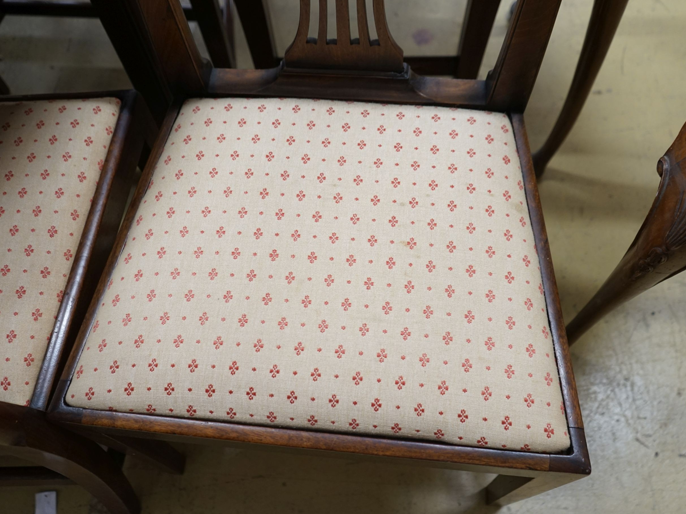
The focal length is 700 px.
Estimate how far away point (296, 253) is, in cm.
75.4
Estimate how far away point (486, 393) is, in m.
0.683
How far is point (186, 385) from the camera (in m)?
0.701
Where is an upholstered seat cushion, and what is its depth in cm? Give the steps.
Position in the image: (334, 278)
Endpoints: (117, 268), (540, 292)
Size in the image = sqrt((540 - 117)^2 + (292 - 268)^2) = 424 px
Actual size ≈ 44.9 cm
Depth = focal length * actual size / size in the image = 700 * 44.9 / 424 = 74.1 cm
